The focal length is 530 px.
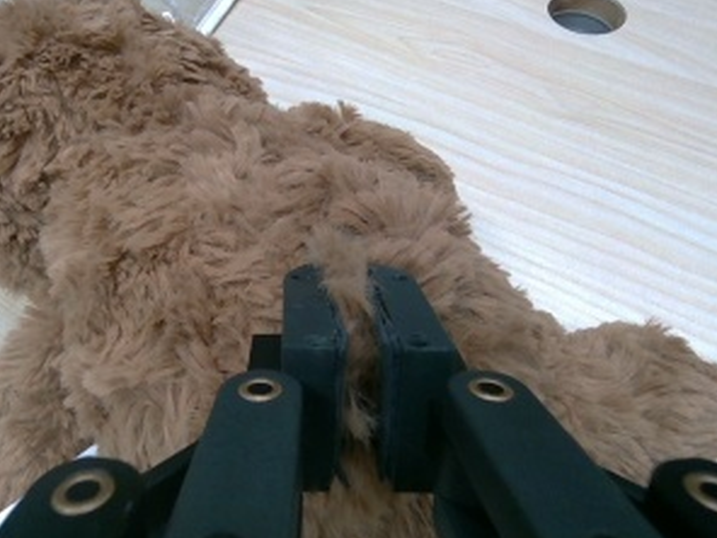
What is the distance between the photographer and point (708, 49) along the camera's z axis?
35.3 centimetres

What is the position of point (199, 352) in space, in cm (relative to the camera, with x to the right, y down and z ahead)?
(-3.5, 1.9, 11.3)

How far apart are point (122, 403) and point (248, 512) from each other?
3.10 inches

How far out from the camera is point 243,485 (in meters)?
0.05

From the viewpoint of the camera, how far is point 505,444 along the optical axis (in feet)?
0.21

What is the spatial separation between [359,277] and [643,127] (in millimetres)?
275

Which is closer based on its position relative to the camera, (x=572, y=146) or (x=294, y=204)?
(x=294, y=204)

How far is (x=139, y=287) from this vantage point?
124mm

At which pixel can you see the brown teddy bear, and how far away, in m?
[187,224], 0.129 m

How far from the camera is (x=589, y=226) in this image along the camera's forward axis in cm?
28.2

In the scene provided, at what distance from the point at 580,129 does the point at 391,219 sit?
0.22 metres

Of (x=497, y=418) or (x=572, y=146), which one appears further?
(x=572, y=146)

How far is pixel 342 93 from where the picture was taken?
0.33 m

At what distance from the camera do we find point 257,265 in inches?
4.72

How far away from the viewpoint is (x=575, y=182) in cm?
29.6

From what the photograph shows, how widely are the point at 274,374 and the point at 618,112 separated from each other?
0.32 m

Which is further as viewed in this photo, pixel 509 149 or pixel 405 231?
pixel 509 149

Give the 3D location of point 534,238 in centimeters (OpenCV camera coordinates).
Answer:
(8.7, -1.5, 27.7)
